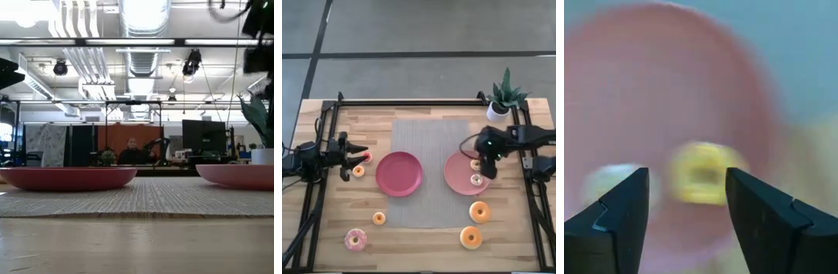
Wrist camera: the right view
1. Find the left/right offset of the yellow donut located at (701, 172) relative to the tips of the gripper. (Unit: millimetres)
My estimate is 14 millimetres right.
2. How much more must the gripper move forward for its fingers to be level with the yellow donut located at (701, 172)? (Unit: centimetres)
7.6 centimetres along the approach axis.
